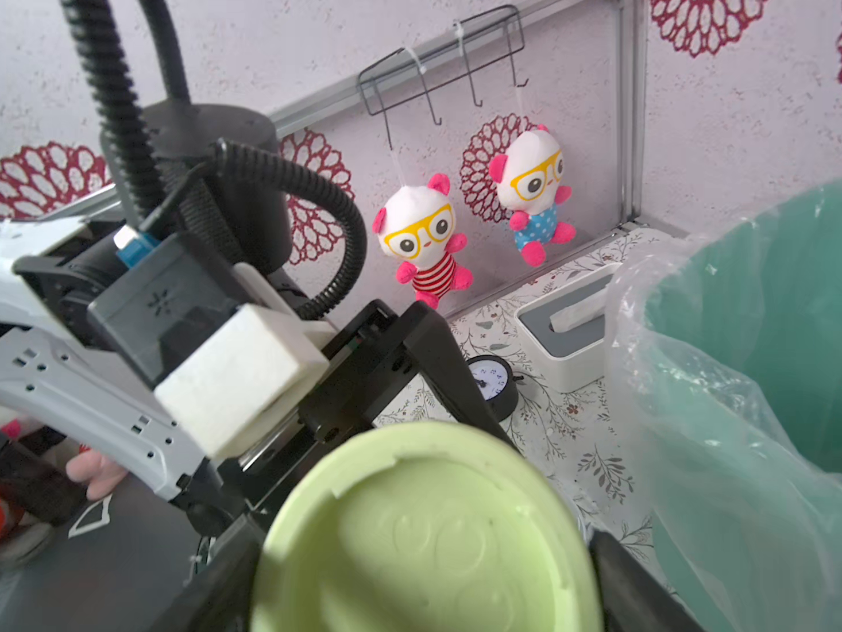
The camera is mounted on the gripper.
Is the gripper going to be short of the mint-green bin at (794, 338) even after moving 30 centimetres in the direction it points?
No
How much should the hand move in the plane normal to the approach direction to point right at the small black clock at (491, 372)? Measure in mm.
Move the gripper 90 millimetres to the right and 189 millimetres down.
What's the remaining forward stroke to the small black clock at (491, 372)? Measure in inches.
Around 15.5 inches to go.
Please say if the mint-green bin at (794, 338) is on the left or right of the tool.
I'm going with right.
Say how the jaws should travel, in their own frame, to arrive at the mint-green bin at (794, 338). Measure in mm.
In the gripper's own frame, the offset from the fingertips to the mint-green bin at (794, 338) is 264 millimetres to the right, 36 millimetres down and 187 millimetres forward.
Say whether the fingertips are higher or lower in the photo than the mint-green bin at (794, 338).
The fingertips are lower in the photo.
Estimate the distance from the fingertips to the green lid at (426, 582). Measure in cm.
The gap is 1.4 centimetres.
